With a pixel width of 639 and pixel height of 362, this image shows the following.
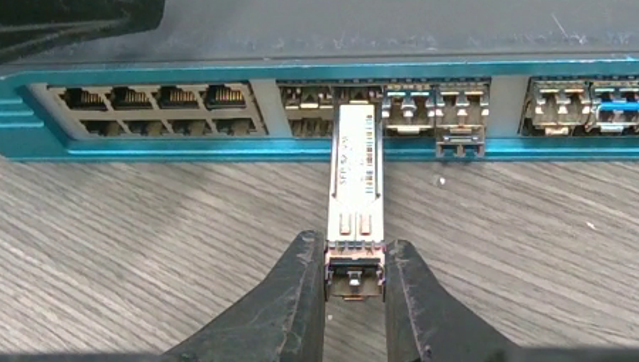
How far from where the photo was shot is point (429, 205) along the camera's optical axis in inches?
7.06

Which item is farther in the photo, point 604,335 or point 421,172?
point 421,172

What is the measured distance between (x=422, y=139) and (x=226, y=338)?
110 mm

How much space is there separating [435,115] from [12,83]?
0.12 metres

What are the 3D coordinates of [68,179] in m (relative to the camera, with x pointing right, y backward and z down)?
(-0.080, -0.204, 0.000)

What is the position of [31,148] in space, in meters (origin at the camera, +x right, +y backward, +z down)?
(-0.091, -0.202, -0.010)

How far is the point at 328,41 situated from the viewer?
0.16m

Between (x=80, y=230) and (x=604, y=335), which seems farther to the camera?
(x=80, y=230)

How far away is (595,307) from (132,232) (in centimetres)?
13.4

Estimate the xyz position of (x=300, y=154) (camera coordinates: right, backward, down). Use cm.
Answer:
(-0.5, -19.1, -0.8)

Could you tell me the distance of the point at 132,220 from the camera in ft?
0.63

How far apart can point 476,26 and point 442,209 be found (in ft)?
0.17

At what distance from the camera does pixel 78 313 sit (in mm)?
179

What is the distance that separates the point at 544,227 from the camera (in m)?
0.17

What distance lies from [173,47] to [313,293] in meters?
0.09

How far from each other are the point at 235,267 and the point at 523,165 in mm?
90

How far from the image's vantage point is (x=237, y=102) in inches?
7.03

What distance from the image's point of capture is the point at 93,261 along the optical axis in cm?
18.7

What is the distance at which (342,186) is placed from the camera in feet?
0.48

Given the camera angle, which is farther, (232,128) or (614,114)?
(232,128)

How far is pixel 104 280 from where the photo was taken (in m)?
0.18
